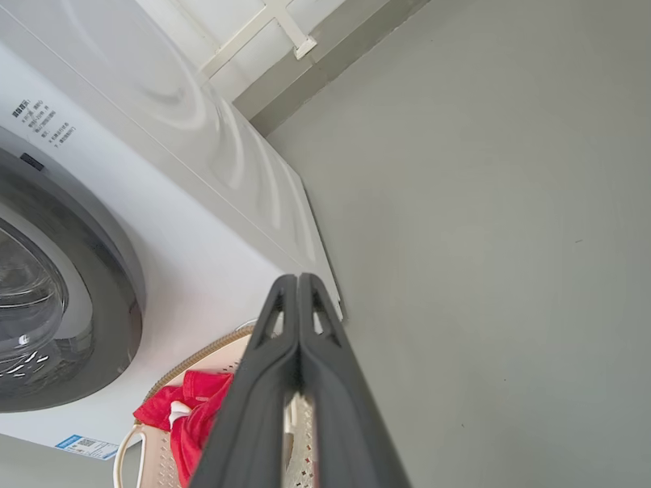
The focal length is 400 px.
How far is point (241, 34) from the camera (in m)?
1.213
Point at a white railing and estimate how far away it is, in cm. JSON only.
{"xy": [276, 1], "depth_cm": 116.2}
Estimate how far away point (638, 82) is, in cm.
55.2
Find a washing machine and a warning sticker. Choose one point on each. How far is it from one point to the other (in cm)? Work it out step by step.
Washing machine: pixel (44, 220), depth ≈ 39.0 cm
Warning sticker: pixel (79, 445), depth ≈ 77.1 cm
Offset across the image ≈ 43.9 cm
Depth offset = 77.1 − 39.0 = 38.1 cm
Straight-line distance = √(offset across the image² + depth offset²) = √(43.9² + 38.1²) = 58.1 cm
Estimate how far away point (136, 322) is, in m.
0.510
